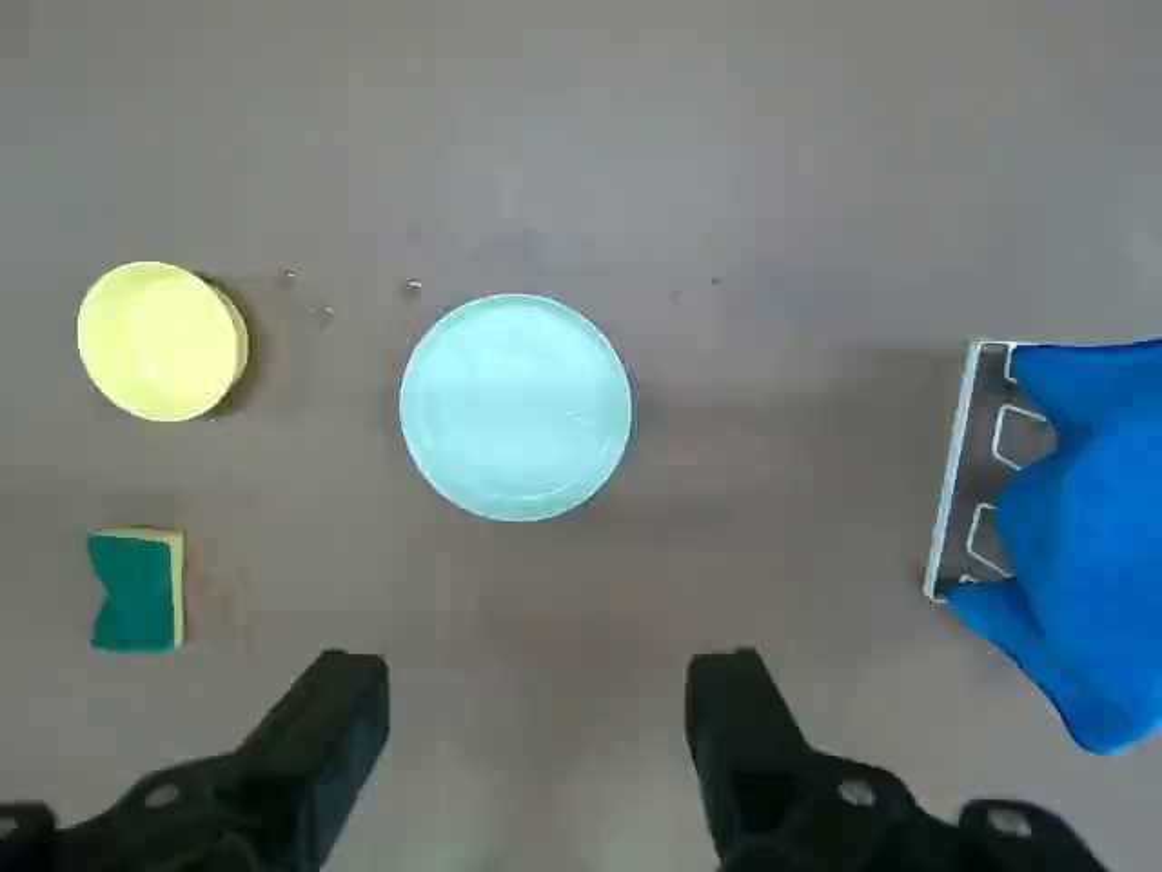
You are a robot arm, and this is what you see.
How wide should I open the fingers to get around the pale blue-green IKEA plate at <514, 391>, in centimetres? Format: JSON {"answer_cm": 18.5}
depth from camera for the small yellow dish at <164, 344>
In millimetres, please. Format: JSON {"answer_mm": 560}
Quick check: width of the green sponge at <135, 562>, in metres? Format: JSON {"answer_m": 0.060}
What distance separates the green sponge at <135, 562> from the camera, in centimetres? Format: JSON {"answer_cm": 58.1}
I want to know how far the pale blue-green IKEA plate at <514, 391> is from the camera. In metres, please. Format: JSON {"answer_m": 0.573}
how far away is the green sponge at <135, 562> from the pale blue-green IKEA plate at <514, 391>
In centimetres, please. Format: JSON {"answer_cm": 34.8}
